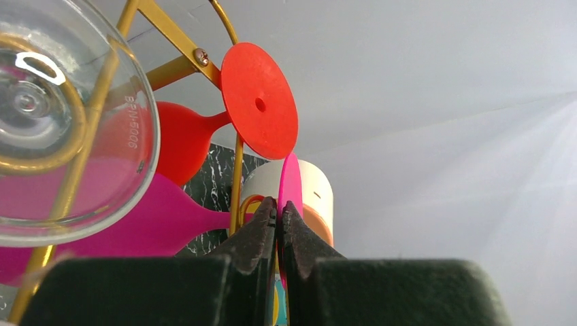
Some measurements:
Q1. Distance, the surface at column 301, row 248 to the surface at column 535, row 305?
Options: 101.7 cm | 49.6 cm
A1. 101.7 cm

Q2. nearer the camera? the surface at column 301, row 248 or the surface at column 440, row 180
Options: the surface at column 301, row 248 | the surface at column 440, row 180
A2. the surface at column 301, row 248

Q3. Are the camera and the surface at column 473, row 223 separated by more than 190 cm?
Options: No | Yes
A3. No

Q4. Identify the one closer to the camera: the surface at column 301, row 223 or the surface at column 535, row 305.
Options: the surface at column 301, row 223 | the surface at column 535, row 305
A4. the surface at column 301, row 223

